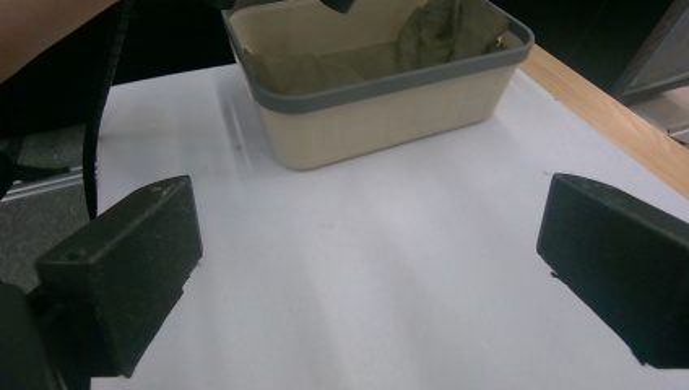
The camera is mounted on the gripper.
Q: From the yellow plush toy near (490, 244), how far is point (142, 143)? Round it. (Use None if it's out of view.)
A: None
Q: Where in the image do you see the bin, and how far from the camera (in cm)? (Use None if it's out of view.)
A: (390, 122), 32 centimetres
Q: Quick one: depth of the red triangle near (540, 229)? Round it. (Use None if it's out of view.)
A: None
